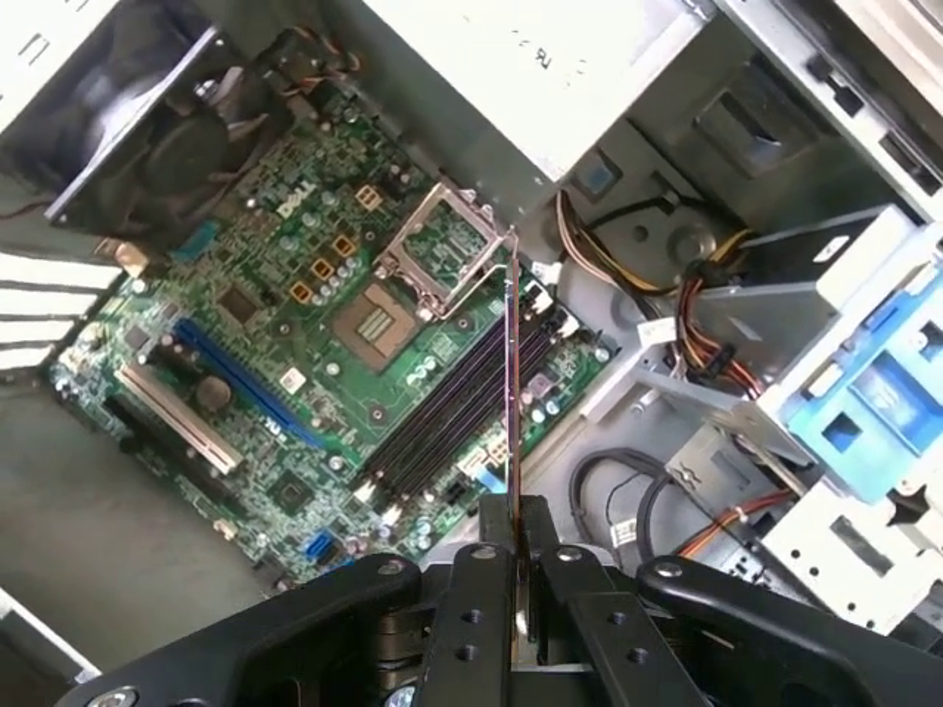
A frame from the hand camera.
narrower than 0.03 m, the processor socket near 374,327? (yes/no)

no

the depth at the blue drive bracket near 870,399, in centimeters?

20.2 cm

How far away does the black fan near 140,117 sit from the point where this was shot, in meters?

0.198 m

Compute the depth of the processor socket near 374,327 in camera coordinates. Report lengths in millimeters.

345 mm

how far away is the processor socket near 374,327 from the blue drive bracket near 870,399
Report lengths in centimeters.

24.6 cm

